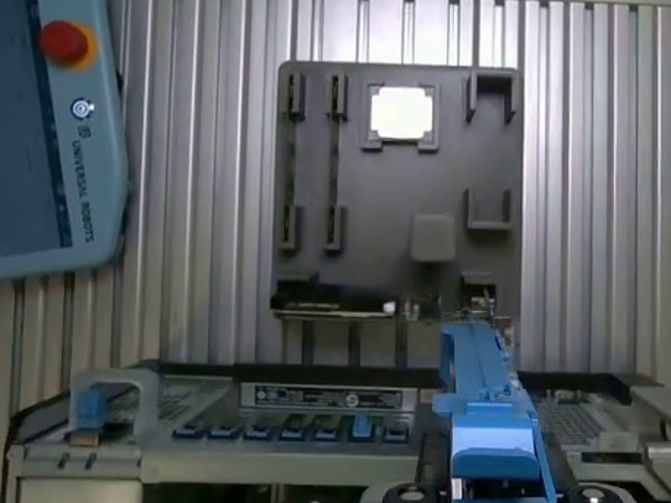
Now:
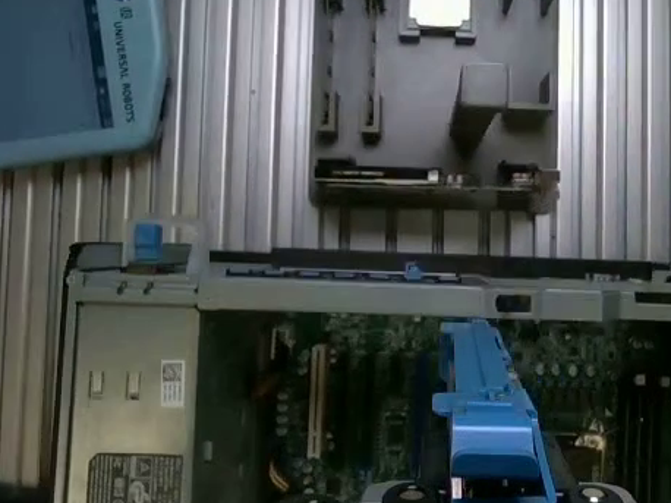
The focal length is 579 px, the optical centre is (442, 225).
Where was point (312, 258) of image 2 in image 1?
[275, 372]
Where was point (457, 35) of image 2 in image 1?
[420, 147]
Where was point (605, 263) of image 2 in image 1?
[568, 376]
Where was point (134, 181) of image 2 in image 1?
[96, 293]
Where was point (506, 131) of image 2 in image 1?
[468, 243]
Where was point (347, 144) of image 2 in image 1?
[310, 257]
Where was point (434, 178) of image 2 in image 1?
[390, 309]
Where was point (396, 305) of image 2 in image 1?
[340, 475]
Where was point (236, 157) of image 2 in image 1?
[198, 269]
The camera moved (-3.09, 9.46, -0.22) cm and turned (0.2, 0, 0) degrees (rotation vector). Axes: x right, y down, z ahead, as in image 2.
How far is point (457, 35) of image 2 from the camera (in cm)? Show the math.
Same point in image 1: (420, 147)
Lens distortion: small
Corrected for the turn = (420, 147) rotated by (-0.2, 0, 0) degrees = (420, 149)
Shift in y = 149 − 35 = 114 px
Pixels from centre = 149 − 225 = -76 px
Depth = (focal length × move down − pixels from centre × move ahead) ÷ shift = (579 × 9.46 − (-76) × (-0.22)) ÷ 114 = (5477.34 − 16.72) ÷ 114 = 5460.62 ÷ 114 = 47.9 cm
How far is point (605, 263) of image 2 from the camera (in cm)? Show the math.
Same point in image 1: (568, 376)
Lens distortion: small
Corrected for the turn = (568, 376) rotated by (-0.2, 0, 0) degrees = (568, 378)
Shift in y = 378 − 263 = 115 px
Pixels from centre = 378 − 225 = 153 px
Depth = (focal length × move down − pixels from centre × move ahead) ÷ shift = (579 × 9.46 − 153 × (-0.22)) ÷ 115 = (5477.34 − (-33.66)) ÷ 115 = 5511 ÷ 115 = 47.9 cm
